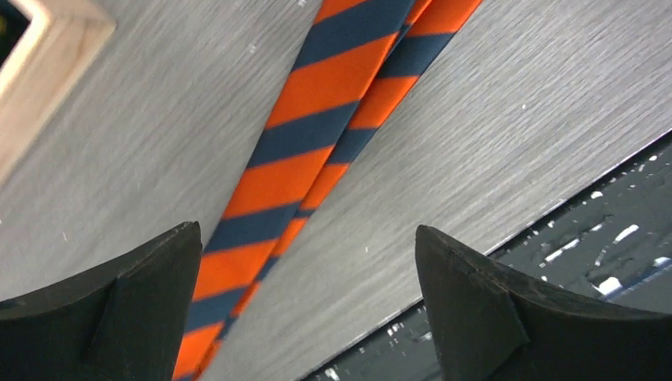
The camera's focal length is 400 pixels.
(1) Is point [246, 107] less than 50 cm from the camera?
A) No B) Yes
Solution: B
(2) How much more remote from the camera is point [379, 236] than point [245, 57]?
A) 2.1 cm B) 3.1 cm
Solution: B
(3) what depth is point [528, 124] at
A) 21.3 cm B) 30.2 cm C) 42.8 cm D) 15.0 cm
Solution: A
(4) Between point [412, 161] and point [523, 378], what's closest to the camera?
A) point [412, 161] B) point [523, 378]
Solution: B
